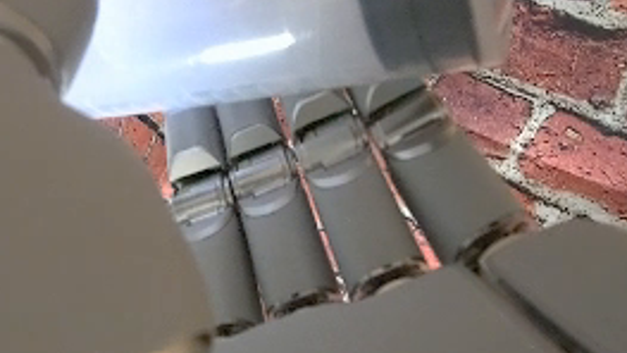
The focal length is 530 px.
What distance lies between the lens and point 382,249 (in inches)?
4.27

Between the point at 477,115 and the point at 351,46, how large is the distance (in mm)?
436

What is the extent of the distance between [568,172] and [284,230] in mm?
429

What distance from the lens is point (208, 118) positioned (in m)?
0.132

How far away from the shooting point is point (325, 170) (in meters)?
0.119

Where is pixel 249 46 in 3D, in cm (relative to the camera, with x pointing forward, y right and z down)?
(10.7, -1.4, -2.4)

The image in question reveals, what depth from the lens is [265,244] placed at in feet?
0.377

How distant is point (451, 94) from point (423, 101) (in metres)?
0.421

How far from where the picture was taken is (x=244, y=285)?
11.2cm

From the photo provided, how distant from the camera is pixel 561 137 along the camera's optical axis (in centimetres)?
48.8

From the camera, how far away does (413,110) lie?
0.118m

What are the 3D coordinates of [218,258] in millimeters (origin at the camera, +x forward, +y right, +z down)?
(115, -22, 17)

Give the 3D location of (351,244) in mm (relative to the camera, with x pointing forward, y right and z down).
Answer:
(111, 7, 13)

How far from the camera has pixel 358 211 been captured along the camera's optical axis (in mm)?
113

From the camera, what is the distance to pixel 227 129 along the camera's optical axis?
0.423ft

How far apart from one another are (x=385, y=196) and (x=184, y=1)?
0.056 metres
